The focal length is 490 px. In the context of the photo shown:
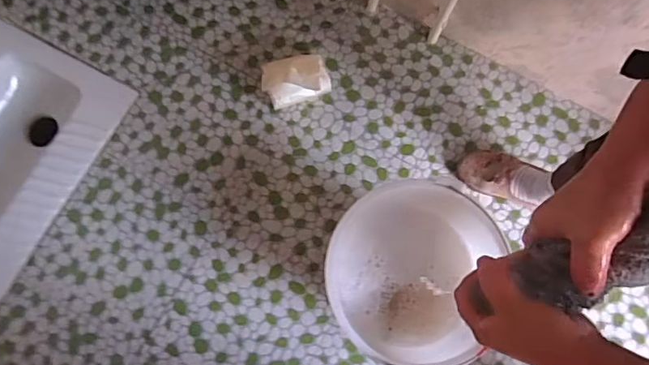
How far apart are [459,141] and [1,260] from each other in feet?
3.228

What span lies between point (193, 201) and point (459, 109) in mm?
606

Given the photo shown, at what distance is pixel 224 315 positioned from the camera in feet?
3.121

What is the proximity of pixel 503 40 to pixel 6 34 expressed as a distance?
3.557 feet

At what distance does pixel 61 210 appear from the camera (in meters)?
0.986

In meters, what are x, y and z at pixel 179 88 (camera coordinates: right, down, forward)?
(-0.321, -0.208, 1.068)

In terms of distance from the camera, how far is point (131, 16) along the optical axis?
1.096 m

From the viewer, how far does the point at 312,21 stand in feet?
3.650

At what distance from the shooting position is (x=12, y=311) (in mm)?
944

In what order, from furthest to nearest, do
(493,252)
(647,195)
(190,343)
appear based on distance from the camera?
1. (190,343)
2. (493,252)
3. (647,195)

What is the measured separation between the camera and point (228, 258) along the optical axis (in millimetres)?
976

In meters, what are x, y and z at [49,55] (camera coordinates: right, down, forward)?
(-0.612, -0.281, 1.063)

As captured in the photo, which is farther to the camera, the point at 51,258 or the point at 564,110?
the point at 564,110

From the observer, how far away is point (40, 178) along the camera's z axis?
99.1cm

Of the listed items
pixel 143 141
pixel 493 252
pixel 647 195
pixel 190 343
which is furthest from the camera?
pixel 143 141

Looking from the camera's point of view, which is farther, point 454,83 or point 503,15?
point 454,83

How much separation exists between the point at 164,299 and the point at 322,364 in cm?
33.6

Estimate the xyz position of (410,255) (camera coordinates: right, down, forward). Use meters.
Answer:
(0.151, 0.129, 0.874)

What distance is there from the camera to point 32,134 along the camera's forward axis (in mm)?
1115

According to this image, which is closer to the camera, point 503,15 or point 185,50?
point 503,15

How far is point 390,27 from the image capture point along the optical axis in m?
1.125

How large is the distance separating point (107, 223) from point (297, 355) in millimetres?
471

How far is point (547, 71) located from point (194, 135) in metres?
0.757
